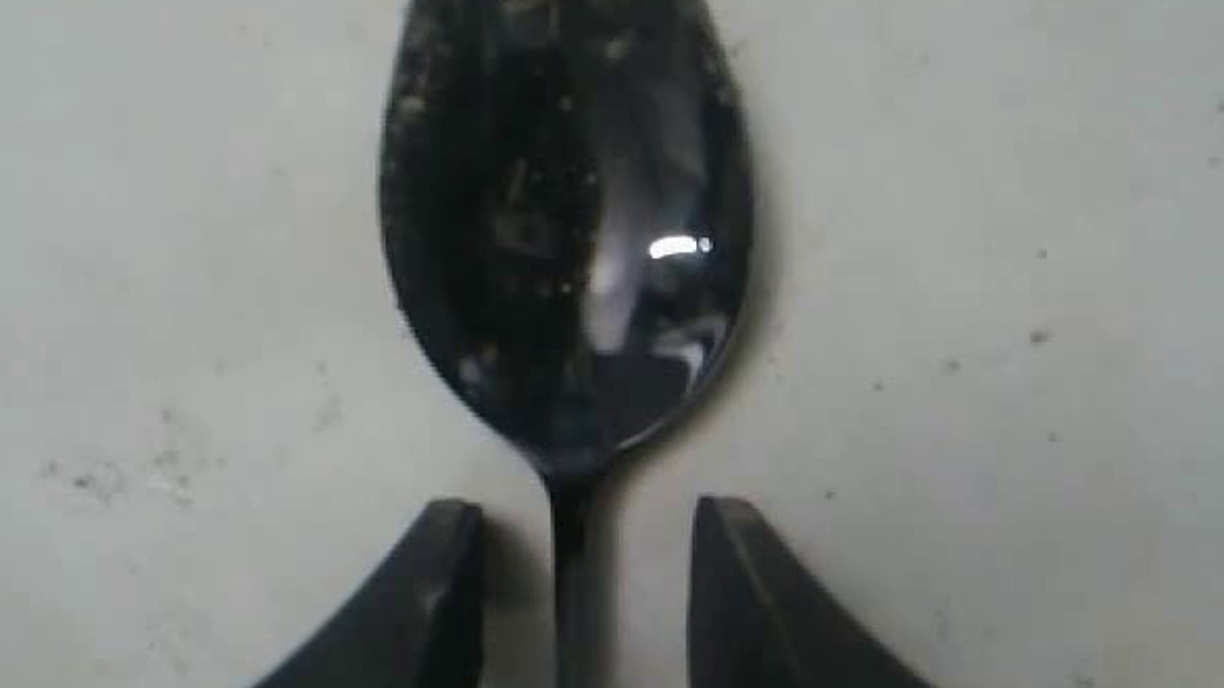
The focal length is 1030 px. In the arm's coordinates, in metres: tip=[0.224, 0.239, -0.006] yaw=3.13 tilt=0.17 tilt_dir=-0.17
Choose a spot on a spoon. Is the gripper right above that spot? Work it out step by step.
Spoon: at (566, 197)
Going straight down, the gripper lands at: (591, 563)
Error right in the image ≈ -0.003 m
Error up in the image ≈ 0.045 m
Image right, in the arm's axes = (cos(yaw), sin(yaw)) = (cos(3.13), sin(3.13)) = (-1.000, 0.012)
Image up, in the arm's axes = (-sin(yaw), cos(yaw)) = (-0.012, -1.000)
Move = error right × image right + error up × image up = -0.003 × (-1.000, 0.012) + 0.045 × (-0.012, -1.000) = (0.002, -0.045) m
Goal = tip + move = (0.224, 0.239) + (0.002, -0.045) = (0.226, 0.194) m
Distance to move = √(0.002² + (-0.045)²) = 0.045 m
Lined up (within 0.02 m)? 0.045 ≥ 0.02, so no
